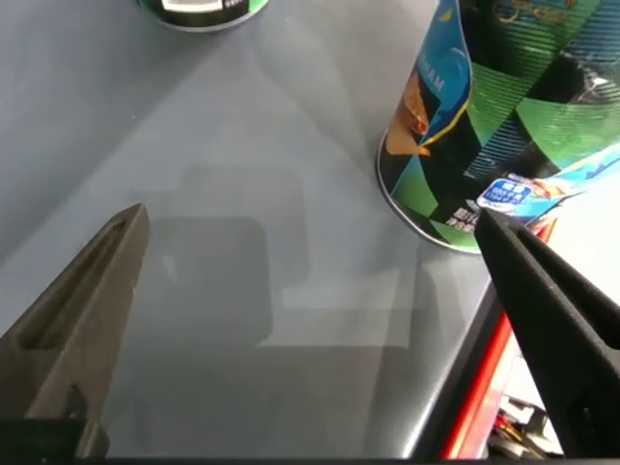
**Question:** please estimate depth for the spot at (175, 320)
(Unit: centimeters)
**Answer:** 13.5 cm.

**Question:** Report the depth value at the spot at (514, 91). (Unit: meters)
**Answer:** 0.103 m.

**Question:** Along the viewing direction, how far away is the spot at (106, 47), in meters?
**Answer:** 0.183 m.

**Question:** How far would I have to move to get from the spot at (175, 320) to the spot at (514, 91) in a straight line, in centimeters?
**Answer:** 11.5 cm.

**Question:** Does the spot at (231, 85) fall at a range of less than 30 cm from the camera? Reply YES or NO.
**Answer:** YES.

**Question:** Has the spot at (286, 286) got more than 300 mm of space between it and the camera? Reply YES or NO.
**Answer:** NO.

